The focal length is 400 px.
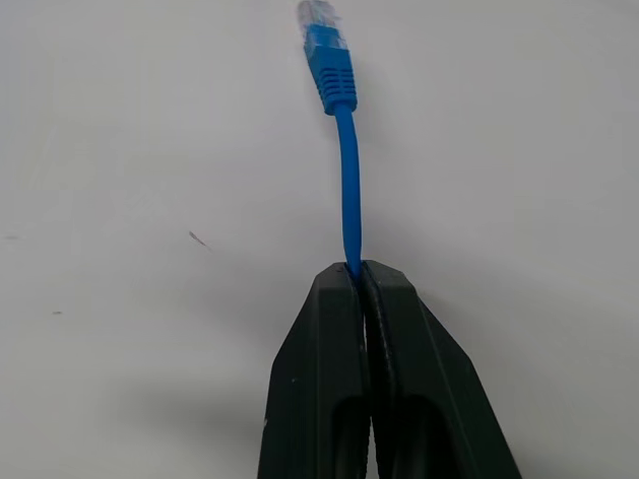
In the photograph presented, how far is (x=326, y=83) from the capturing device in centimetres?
10.7

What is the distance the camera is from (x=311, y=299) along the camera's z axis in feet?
0.252

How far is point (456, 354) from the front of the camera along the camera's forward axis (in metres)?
0.067

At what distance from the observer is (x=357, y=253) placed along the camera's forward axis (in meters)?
0.093

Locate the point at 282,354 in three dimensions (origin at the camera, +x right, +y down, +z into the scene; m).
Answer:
(-0.006, 0.020, 0.068)

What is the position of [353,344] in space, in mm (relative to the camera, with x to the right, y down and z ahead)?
(5, 17, 66)

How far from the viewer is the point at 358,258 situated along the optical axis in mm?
93

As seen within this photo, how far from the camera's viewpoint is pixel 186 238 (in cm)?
11.3

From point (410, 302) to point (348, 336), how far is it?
1.4 centimetres

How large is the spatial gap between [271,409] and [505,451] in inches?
1.31

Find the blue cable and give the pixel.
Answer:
[345,188]

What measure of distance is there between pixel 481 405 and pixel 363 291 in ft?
0.102

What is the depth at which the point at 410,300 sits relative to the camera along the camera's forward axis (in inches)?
2.91

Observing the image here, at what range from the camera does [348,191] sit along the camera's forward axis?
0.098 meters
